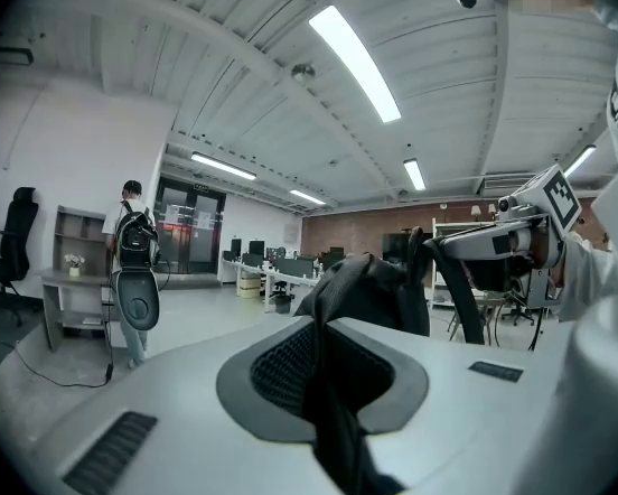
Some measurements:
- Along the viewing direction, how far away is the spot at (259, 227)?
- Maybe 532.6 cm.
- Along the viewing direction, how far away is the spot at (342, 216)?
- Maybe 509.9 cm.
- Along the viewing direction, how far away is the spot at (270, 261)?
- Maybe 312.1 cm.
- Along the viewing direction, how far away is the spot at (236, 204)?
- Maybe 477.6 cm.
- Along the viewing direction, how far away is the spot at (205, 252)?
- Maybe 428.6 cm.
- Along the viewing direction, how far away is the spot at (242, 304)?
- Maybe 324.2 cm.
